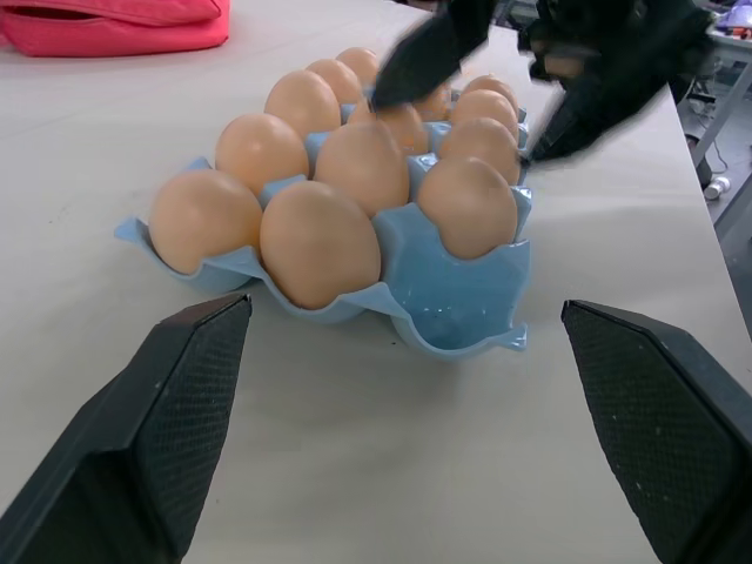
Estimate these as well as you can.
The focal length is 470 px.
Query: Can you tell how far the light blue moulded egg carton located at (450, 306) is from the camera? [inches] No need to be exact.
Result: Approx. 6 inches
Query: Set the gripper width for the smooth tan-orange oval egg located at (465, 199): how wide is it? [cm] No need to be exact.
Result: Approx. 3 centimetres
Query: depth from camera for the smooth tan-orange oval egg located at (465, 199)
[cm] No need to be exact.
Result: Approx. 15 centimetres
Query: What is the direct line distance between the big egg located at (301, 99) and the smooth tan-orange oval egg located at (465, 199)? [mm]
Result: Approx. 91 millimetres
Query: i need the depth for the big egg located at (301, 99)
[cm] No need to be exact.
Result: Approx. 20 centimetres
